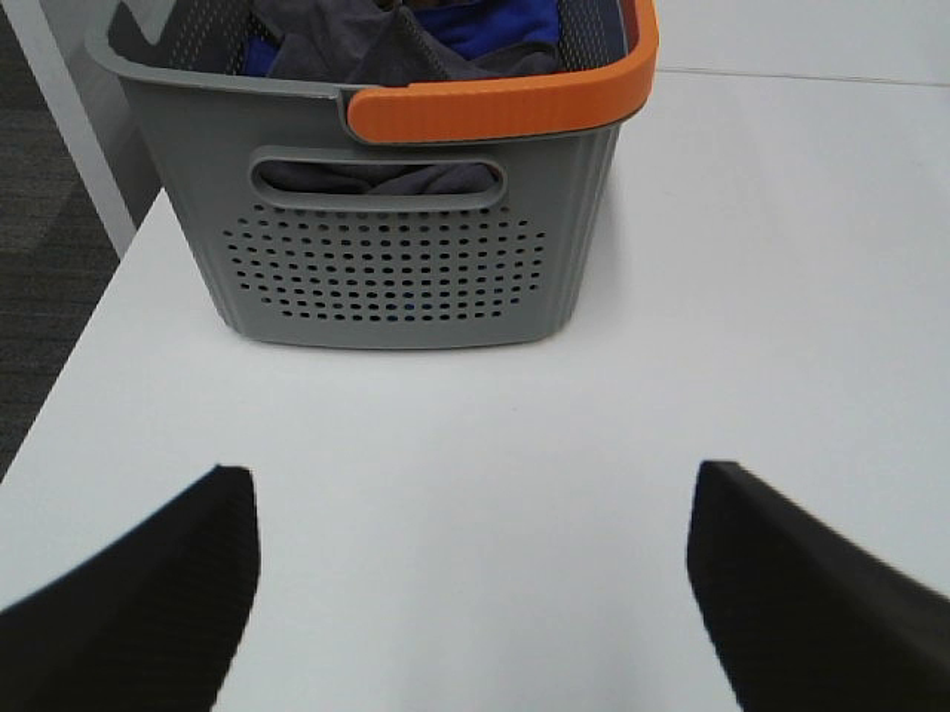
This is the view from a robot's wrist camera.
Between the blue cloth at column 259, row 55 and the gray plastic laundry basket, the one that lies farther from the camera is the blue cloth.
